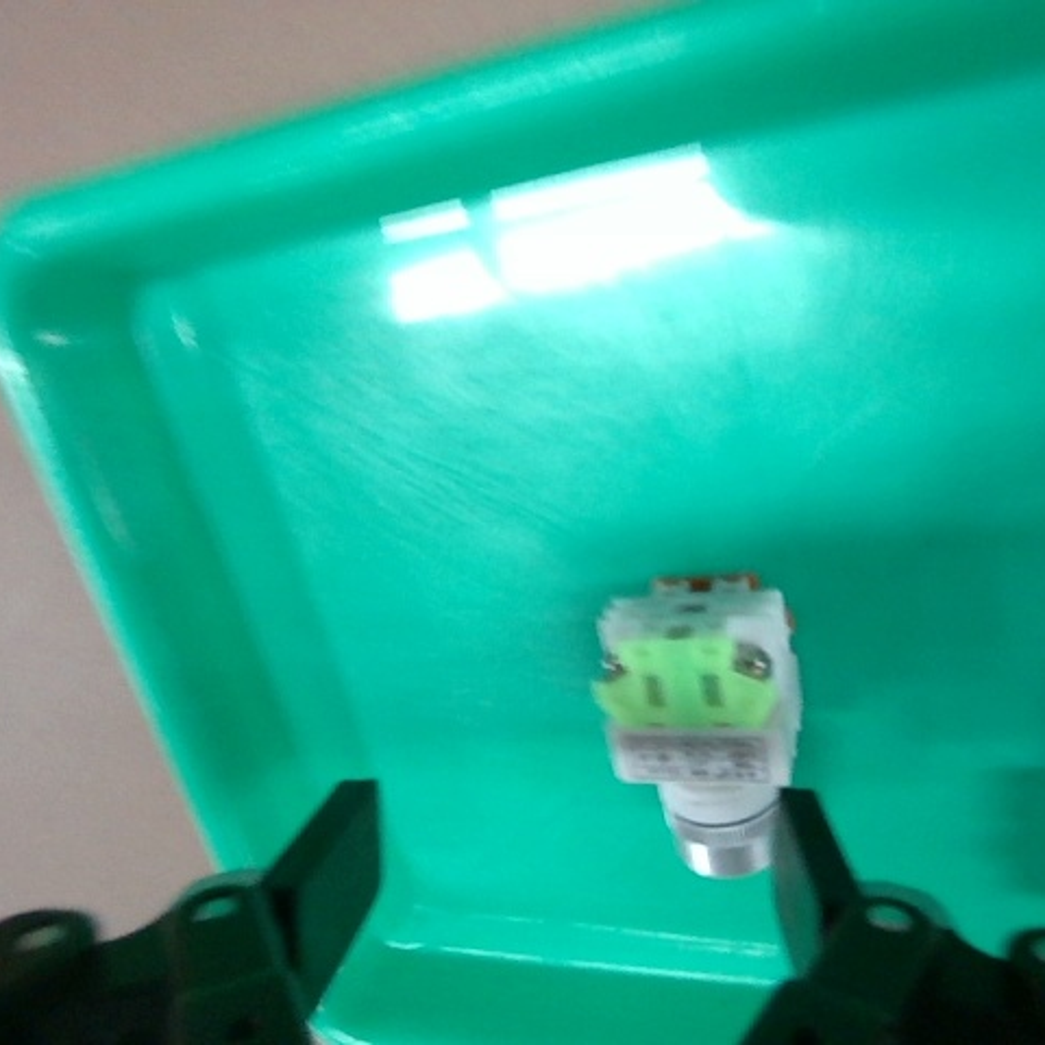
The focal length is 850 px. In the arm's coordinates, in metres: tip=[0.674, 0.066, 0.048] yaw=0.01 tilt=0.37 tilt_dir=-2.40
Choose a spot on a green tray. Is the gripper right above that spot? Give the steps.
Green tray: pixel (906, 310)
Where the gripper would land: (643, 718)
Gap right in the image ≈ 0.054 m
Gap up in the image ≈ 0.099 m
Image right, in the arm's axes = (cos(yaw), sin(yaw)) = (cos(0.01), sin(0.01)) = (1.000, 0.010)
Image up, in the arm's axes = (-sin(yaw), cos(yaw)) = (-0.010, 1.000)
Move = gap right · image right + gap up · image up = 0.054 · (1.000, 0.010) + 0.099 · (-0.010, 1.000) = (0.053, 0.100) m
Target = tip + move = (0.674, 0.066) + (0.053, 0.100) = (0.727, 0.166) m
Distance to move = √(0.053² + 0.100²) = 0.113 m
Lined up (within 0.02 m)? 0.113 ≥ 0.02, so no
